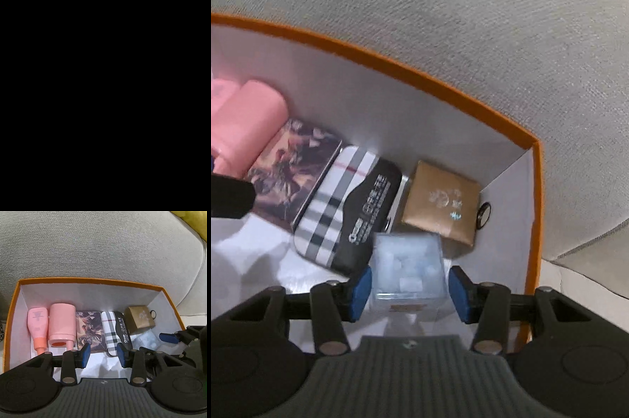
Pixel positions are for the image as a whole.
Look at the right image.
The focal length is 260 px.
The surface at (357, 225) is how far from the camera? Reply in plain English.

0.170 meters, roughly.

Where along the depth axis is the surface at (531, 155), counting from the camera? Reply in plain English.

Roughly 0.150 meters from the viewpoint.

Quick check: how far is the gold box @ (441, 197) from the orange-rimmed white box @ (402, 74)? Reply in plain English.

roughly 0.083 meters

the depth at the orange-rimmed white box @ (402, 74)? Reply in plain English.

That's 0.130 meters.

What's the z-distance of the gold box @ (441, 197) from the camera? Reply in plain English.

Roughly 0.176 meters from the viewpoint.

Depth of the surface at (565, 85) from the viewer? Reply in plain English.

0.130 meters or so.

